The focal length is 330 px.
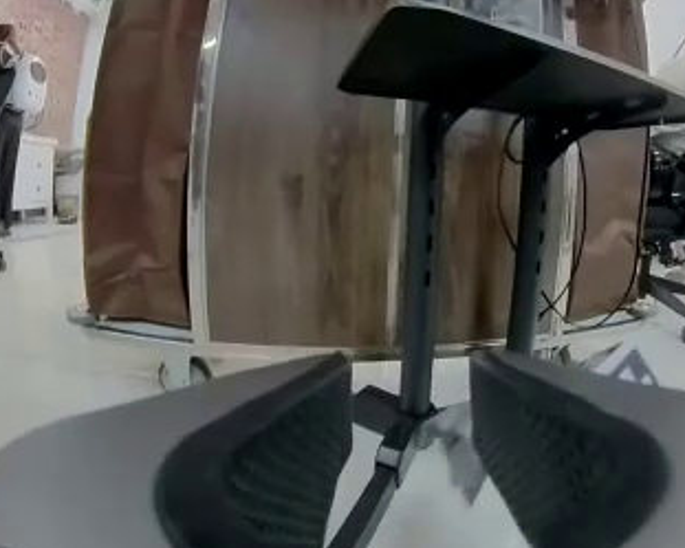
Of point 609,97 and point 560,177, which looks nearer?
point 609,97

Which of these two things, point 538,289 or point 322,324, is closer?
point 538,289

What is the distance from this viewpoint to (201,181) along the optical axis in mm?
588

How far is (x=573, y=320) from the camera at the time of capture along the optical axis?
0.685m

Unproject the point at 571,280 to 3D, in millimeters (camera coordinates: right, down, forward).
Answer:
(502, 39, 640)

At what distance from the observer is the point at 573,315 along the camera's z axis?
68.1 cm

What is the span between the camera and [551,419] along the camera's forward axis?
0.066m

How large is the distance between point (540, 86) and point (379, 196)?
1.183 ft

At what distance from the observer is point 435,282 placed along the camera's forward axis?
467mm

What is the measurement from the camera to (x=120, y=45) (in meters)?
0.551

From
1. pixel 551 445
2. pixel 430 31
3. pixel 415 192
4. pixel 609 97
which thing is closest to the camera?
pixel 551 445

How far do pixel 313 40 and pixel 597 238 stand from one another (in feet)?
2.487

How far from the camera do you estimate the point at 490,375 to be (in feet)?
0.306

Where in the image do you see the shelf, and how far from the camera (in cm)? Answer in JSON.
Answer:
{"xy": [523, 58], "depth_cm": 18.5}

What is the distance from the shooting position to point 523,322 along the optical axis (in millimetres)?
519

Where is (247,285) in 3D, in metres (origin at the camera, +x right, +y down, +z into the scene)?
(-0.175, 0.023, 0.634)

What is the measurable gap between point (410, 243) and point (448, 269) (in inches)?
7.27

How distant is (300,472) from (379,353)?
0.589 metres
